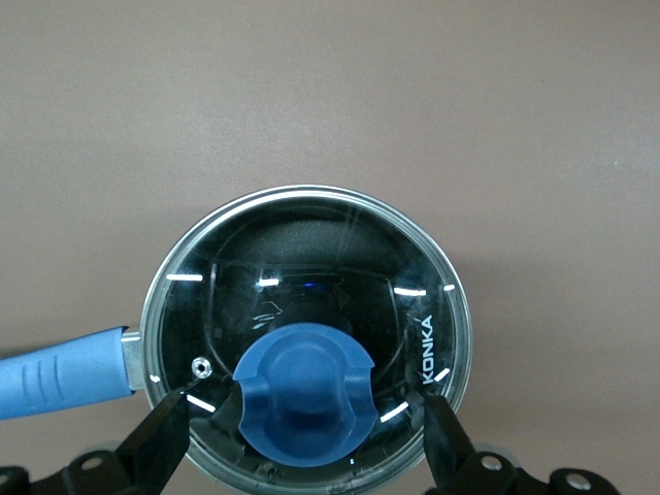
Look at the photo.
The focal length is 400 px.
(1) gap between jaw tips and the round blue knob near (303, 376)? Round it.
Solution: 1 cm
